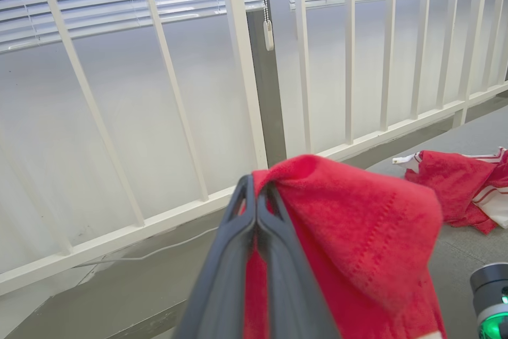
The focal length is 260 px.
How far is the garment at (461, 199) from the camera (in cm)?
45.1
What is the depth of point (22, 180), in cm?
58.2
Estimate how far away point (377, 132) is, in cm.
105.6
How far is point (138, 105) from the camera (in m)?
0.867
